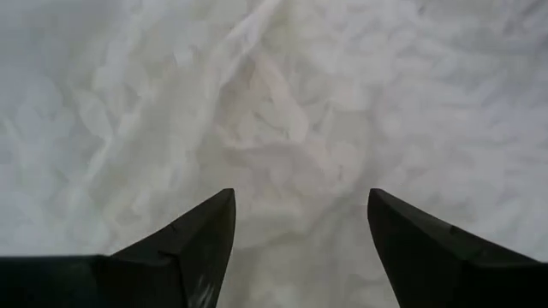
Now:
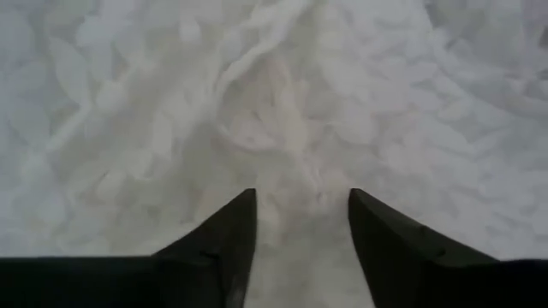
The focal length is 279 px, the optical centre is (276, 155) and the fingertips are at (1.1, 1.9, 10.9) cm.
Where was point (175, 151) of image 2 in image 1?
[190, 161]
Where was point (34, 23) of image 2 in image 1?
[59, 81]
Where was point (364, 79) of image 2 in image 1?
[348, 57]
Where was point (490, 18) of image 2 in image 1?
out of view
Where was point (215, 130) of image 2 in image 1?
[222, 136]
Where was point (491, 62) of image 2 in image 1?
[465, 15]
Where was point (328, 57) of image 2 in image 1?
[309, 46]
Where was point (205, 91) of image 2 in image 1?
[206, 104]
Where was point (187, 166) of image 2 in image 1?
[204, 172]
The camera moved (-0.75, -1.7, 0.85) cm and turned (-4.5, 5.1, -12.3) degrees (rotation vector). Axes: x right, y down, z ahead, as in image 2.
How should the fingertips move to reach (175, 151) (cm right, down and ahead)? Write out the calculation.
Match in image 1: (190, 161)
Lens distortion: small
Without the rotation = (190, 161) rotated by (4.5, -5.1, 12.3) degrees = (165, 117)
Parallax in y = 117 − 151 = -34 px
Pixels from centre = 117 − 155 = -38 px
Depth = (focal length × move down − pixels from centre × move ahead) / parallax = (279 × (-1.7) − (-38) × 0.85) / (-34) = (-474.3 − (-32.3)) / (-34) = -442 / (-34) = 13.0 cm
Right of the camera = (x − centre x) × depth / focal length = (175 − 276) × 13.0 / 279 = -4.7 cm
Down from the camera = (y − centre y) × depth / focal length = (151 − 155) × 13.0 / 279 = -0.2 cm
From the fingertips = (right, down, depth) − fingertips = (-4.7, -0.2, 13.0) − (1.1, 1.9, 10.9) = (-5.8, -2.1, 2.1) cm
Between the fingers? no
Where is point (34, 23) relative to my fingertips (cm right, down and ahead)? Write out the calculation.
Match in image 1: (59, 81)
Lens distortion: small
Without the rotation = (59, 81) rotated by (4.5, -5.1, 12.3) degrees = (34, -3)
Parallax in y = -3 − 23 = -26 px
Pixels from centre = -3 − 155 = -158 px
Depth = (focal length × move down − pixels from centre × move ahead) / parallax = (279 × (-1.7) − (-158) × 0.85) / (-26) = (-474.3 − (-134.3)) / (-26) = -340 / (-26) = 13.1 cm
Right of the camera ≈ -11.5 cm
Down from the camera ≈ -6.3 cm
From the fingertips = (right, down, depth) − fingertips = (-11.5, -6.3, 13.1) − (1.1, 1.9, 10.9) = (-12.6, -8.2, 2.2) cm
Between the fingers? no
